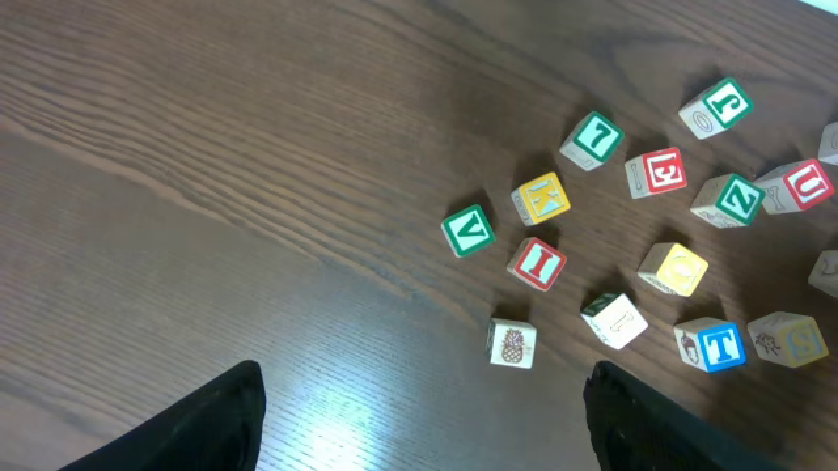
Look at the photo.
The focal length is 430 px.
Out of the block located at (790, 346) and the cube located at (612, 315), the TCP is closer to the cube.
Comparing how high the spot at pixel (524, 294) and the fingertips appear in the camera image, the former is higher.
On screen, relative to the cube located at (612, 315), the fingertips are lower.
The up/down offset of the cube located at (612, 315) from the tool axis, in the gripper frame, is 11.6 cm down.
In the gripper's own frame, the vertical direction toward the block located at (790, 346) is down.
